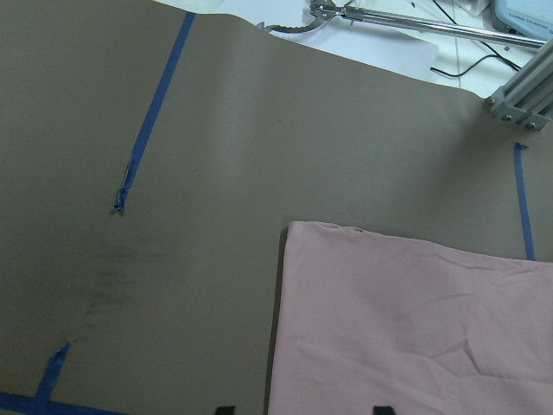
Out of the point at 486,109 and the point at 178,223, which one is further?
the point at 486,109

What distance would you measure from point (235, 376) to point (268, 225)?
12.7 centimetres

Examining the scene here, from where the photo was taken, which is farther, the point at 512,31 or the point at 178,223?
the point at 512,31

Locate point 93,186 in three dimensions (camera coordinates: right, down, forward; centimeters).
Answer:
(-15.4, -2.0, 33.8)

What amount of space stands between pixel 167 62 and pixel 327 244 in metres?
0.245

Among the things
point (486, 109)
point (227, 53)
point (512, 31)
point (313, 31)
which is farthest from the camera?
point (512, 31)

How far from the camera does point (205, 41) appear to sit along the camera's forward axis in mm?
434

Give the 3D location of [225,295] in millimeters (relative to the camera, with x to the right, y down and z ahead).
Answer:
(-42, 69, 323)

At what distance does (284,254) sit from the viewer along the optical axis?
350 mm

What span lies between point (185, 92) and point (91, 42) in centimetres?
10.7

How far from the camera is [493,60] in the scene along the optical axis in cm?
70.3

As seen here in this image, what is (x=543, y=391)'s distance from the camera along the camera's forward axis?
0.346 meters

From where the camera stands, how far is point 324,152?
406mm

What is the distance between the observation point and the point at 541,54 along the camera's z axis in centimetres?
41.4

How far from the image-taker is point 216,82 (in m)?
0.413

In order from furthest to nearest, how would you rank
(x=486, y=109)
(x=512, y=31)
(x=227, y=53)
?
1. (x=512, y=31)
2. (x=486, y=109)
3. (x=227, y=53)

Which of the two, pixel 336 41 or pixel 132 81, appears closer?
pixel 132 81

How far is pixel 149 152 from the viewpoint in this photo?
1.190ft

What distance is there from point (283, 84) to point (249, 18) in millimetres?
241

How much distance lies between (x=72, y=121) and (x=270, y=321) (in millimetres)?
248

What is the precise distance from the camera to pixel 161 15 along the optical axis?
0.435 metres

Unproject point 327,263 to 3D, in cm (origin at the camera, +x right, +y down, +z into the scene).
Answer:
(4.5, 4.7, 35.5)

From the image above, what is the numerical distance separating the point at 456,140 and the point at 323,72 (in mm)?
169
